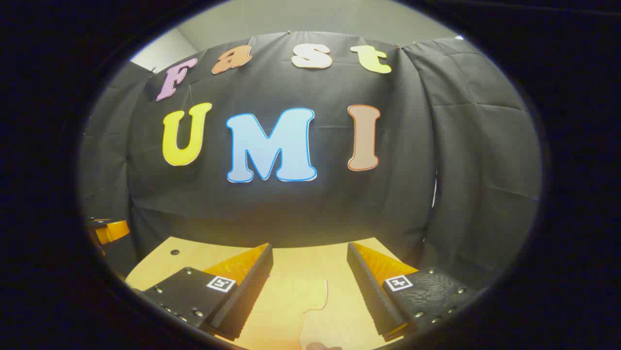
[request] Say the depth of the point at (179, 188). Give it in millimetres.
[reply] about 541 millimetres
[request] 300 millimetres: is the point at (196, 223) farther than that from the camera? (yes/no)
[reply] yes
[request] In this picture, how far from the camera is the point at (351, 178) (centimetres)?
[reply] about 66.7 centimetres
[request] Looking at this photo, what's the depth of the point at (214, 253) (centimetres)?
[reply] about 52.9 centimetres
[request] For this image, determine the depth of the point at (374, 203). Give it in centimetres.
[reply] about 69.8 centimetres
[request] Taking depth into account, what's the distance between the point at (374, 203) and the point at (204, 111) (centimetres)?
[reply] about 96.6 centimetres
